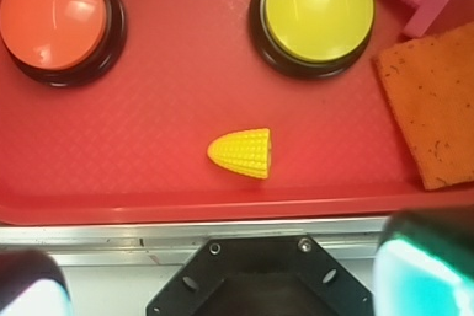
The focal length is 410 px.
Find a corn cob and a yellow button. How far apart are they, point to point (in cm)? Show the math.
Corn cob: at (241, 153), depth ~ 26.8 cm
Yellow button: at (317, 10), depth ~ 26.1 cm
Difference across the image ~ 10.4 cm
Depth difference = 26.8 - 26.1 = 0.7 cm
Straight-line distance = sqrt(difference across the image**2 + depth difference**2) = sqrt(10.4**2 + 0.7**2) = 10.4 cm
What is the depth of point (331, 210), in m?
0.275
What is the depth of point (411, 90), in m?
0.278
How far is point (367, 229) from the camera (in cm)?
27.6
